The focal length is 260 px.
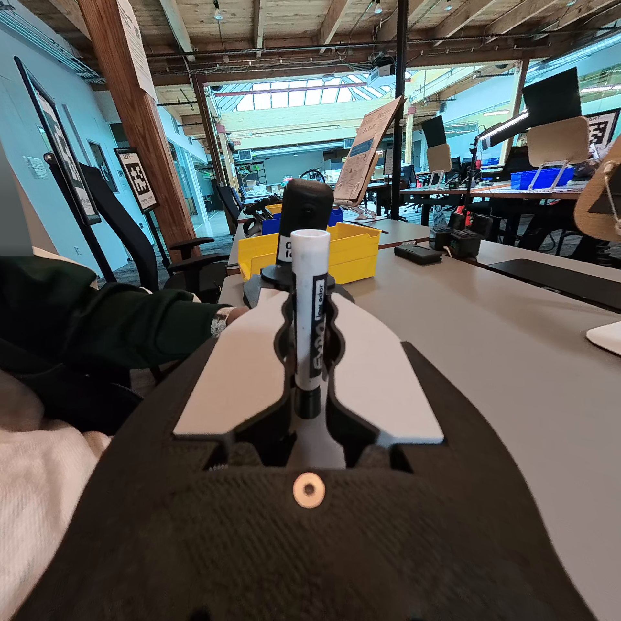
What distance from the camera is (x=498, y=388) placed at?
27.0 cm

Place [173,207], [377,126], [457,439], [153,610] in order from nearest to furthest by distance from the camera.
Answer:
1. [153,610]
2. [457,439]
3. [377,126]
4. [173,207]

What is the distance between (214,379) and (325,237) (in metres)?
0.075

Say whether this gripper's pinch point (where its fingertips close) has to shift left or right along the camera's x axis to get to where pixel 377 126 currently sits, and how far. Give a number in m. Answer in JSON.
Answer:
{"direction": "right", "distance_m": 0.300}

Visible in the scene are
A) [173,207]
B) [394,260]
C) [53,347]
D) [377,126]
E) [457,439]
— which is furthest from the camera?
[173,207]

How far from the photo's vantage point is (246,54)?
4687 mm

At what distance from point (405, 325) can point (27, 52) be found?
18.784 ft

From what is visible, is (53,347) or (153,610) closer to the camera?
(153,610)

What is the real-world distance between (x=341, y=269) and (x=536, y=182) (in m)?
2.021

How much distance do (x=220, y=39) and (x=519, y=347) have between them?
6.741 meters

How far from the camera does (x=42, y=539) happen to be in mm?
189

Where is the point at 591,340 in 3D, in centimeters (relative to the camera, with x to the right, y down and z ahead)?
(34.0, 3.6, 31.6)

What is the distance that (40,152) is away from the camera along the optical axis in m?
3.251

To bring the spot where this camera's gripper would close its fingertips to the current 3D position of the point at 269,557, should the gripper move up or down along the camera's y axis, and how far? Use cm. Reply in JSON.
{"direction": "down", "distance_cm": 4.7}

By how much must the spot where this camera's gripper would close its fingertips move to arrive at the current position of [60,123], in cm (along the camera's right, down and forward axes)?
(-67.2, -49.7, 55.4)

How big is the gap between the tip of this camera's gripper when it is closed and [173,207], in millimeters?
1875

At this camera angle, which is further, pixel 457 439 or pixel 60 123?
pixel 60 123

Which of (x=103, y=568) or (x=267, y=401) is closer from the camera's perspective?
(x=103, y=568)

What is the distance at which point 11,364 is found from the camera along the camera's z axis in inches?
9.96

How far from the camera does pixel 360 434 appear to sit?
0.226 ft

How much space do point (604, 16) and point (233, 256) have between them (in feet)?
28.418

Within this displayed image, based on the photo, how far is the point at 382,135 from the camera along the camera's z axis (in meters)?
1.106

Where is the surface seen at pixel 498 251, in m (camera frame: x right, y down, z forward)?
(0.481, -0.152, 0.666)

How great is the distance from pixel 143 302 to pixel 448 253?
2.300 feet

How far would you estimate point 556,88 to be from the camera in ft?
4.420

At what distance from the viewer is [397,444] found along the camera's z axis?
64mm

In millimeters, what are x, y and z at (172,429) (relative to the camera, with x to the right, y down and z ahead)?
(-34, 30, 65)
